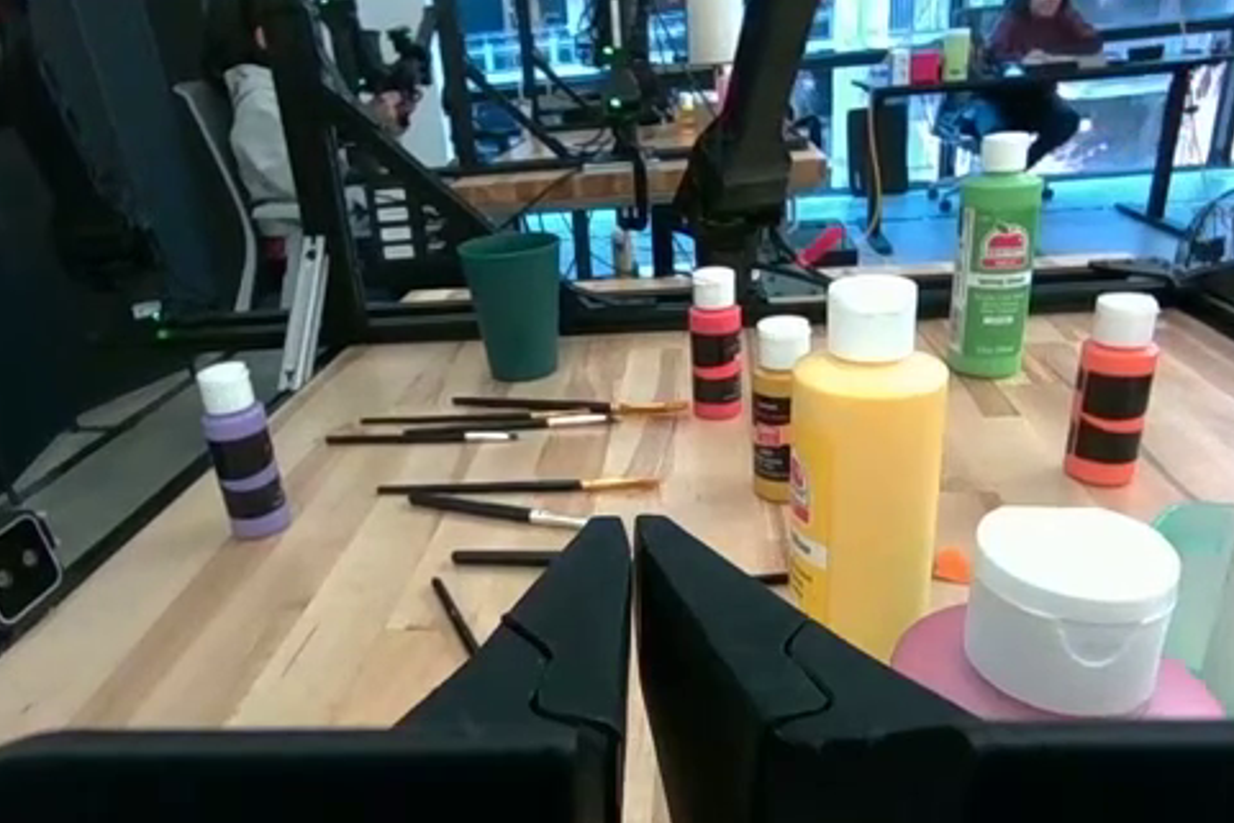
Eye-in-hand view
Under the rule 'ignore the purple bottle located at (237, 419) unless it is the farther of it and the tall yellow bottle located at (868, 388) from the lens', is the purple bottle located at (237, 419) ignored? Answer: No
Suppose the lens is sharp at the distance of the tall yellow bottle located at (868, 388). Is the purple bottle located at (237, 419) blurry from being behind the focus or in front of the focus? Answer: Behind the focus
If someone blew on the tall yellow bottle located at (868, 388) from the side facing away from the middle of the photo, which way would it drift in the image, left or right? Answer: Left
If the tall yellow bottle located at (868, 388) were slid straight toward the orange paint bottle located at (1119, 349), would it move left or right across the image? Answer: Right
Turn this photo 90° to the right: does the purple bottle located at (237, 419) end up above or below the orange paint bottle located at (1119, 349)? Answer: Above
